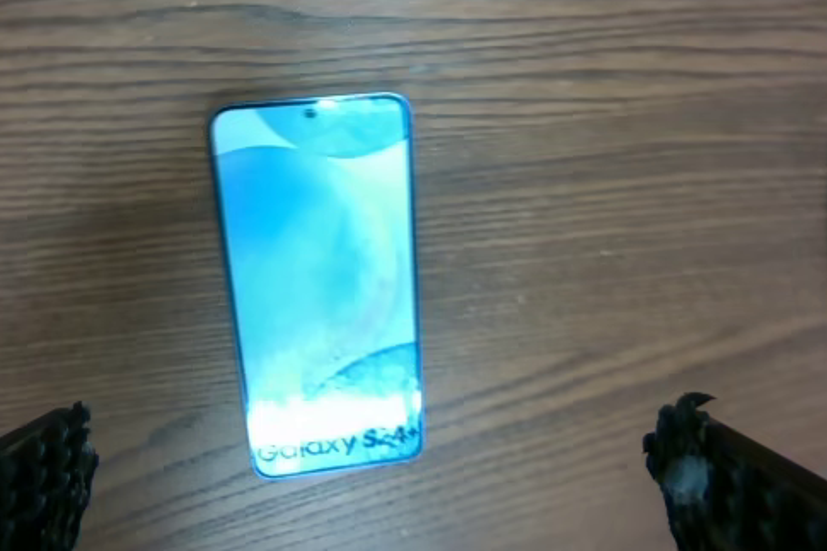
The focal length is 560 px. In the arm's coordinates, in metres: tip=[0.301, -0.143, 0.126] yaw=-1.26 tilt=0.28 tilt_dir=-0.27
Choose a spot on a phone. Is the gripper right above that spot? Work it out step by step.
Phone: at (311, 152)
Spot straight below the gripper: (304, 260)
Offset right in the picture ≈ 0.003 m
Offset up in the picture ≈ 0.042 m
Picture right, in the arm's axes = (cos(yaw), sin(yaw)) = (cos(-1.26), sin(-1.26)) = (0.306, -0.952)
Picture up, in the arm's axes = (-sin(yaw), cos(yaw)) = (0.952, 0.306)
Move = offset right × picture right + offset up × picture up = 0.003 × (0.306, -0.952) + 0.042 × (0.952, 0.306) = (0.041, 0.010) m
Target = tip + move = (0.301, -0.143) + (0.041, 0.010) = (0.342, -0.133) m
Distance to move = √(0.041² + 0.010²) = 0.042 m
Lined up (within 0.02 m)? 0.042 ≥ 0.02, so no
